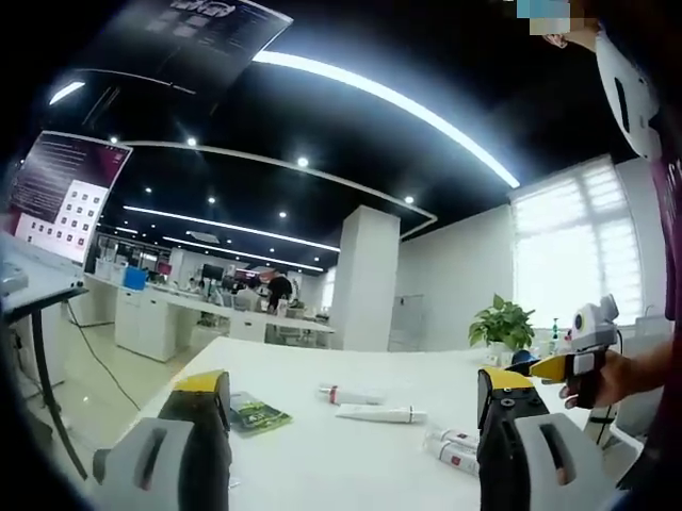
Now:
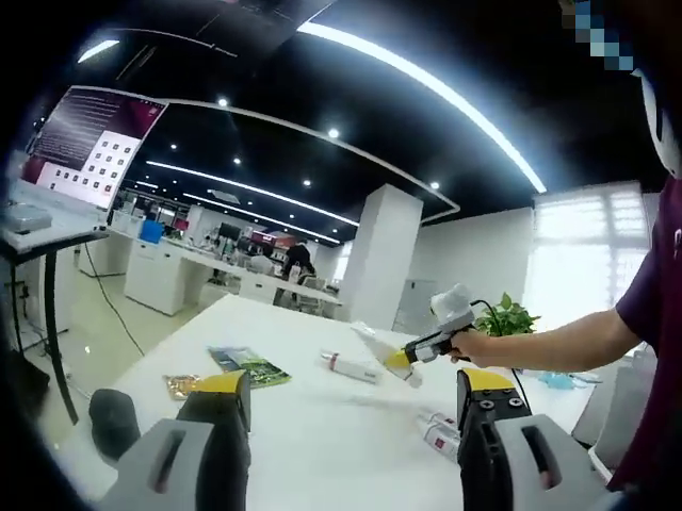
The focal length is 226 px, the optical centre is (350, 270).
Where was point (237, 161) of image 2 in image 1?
[211, 200]
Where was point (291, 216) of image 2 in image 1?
[271, 250]
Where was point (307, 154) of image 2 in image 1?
[279, 186]
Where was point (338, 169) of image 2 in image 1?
[312, 197]
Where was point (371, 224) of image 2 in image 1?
[351, 247]
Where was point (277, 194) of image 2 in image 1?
[255, 229]
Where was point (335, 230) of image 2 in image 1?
[316, 258]
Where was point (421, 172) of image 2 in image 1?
[393, 189]
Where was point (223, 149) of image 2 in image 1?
[196, 189]
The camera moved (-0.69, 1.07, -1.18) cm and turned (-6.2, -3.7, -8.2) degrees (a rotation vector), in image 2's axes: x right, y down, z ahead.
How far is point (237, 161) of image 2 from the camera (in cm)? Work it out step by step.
In image 1: (211, 200)
Lens distortion: too large to triangulate
Estimated depth ≈ 368.5 cm
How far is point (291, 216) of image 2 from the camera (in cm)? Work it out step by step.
In image 1: (271, 250)
Lens distortion: small
With the camera's turn undone = (271, 250) rotated by (6.2, 3.7, 8.2) degrees = (291, 216)
Shift in x = 291 - 291 = 0 px, too small to triangulate
Estimated depth ≈ 573.3 cm
